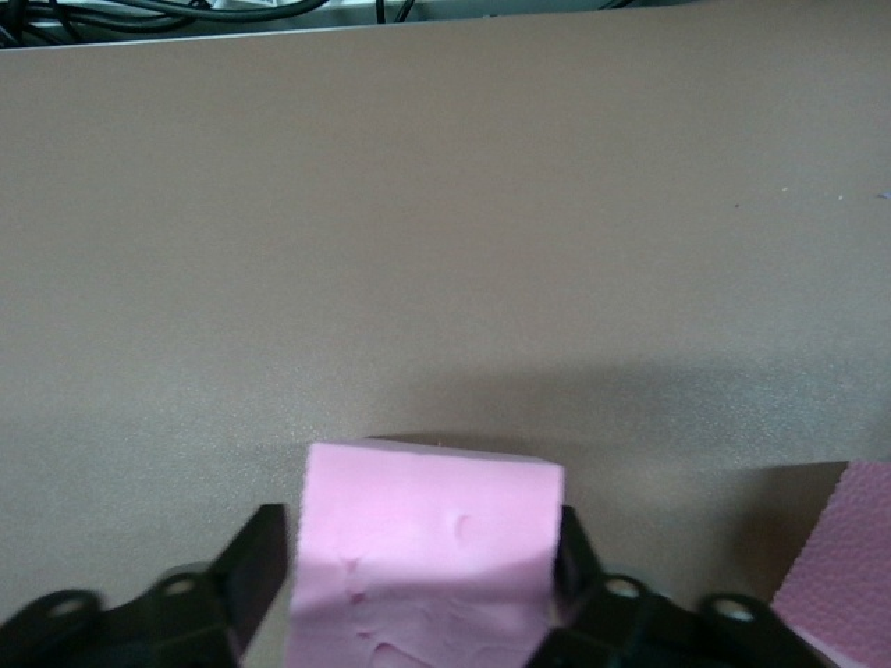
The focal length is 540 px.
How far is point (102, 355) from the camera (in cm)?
20.0
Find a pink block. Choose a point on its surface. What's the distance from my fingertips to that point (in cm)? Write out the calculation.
Where the fingertips would meet: pixel (416, 543), depth ~ 16.4 cm
Pink block: pixel (428, 543), depth ~ 12.2 cm
Ahead = object depth - fingertip depth = 12.2 - 16.4 = -4.2 cm
Right of the fingertips ~ 0.5 cm
Down from the fingertips ~ -1.6 cm
Distance = sqrt(ahead**2 + right**2 + down**2) = sqrt((-4.2)**2 + 0.5**2 + (-1.6)**2) = 4.5 cm
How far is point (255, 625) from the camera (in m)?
0.132
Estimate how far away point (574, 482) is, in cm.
18.7
